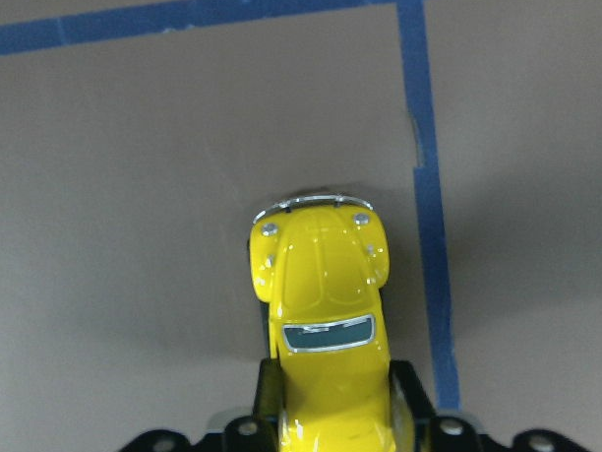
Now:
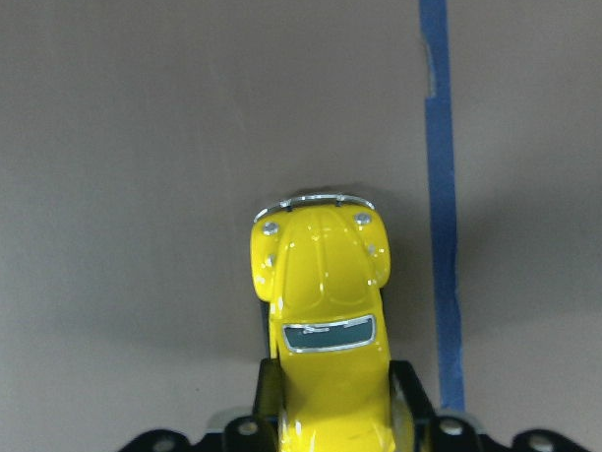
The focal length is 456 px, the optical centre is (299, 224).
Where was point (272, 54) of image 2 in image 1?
[266, 134]
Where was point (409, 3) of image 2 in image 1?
[395, 80]
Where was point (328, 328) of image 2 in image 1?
moved
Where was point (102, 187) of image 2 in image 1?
[108, 266]
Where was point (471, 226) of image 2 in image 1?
[464, 285]
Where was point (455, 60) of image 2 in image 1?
[442, 131]
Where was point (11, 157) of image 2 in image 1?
[19, 242]
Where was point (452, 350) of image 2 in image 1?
[451, 403]
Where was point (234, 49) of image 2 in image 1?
[229, 131]
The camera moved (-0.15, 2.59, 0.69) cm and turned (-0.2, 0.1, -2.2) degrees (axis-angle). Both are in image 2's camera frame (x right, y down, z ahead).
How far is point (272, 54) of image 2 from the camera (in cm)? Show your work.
In image 1: (266, 134)
Lens distortion: small
Corrected for the turn = (266, 134) rotated by (0.2, -0.1, 2.2) degrees = (269, 131)
Parallax in y = 131 - 54 = 77 px
Pixels from centre = 131 - 224 = -93 px
Depth = (focal length × move down - pixels from centre × move ahead) / parallax = (456 × 2.59 - (-93) × 0.69) / 77 = (1181.04 - (-64.17)) / 77 = 1245.21 / 77 = 16.2 cm
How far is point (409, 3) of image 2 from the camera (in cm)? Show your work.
In image 1: (395, 80)
Lens distortion: small
Corrected for the turn = (395, 80) rotated by (0.2, -0.1, 2.2) degrees = (400, 82)
Parallax in y = 82 - 3 = 79 px
Pixels from centre = 82 - 224 = -142 px
Depth = (focal length × move down - pixels from centre × move ahead) / parallax = (456 × 2.59 - (-142) × 0.69) / 79 = (1181.04 - (-97.98)) / 79 = 1279.02 / 79 = 16.2 cm
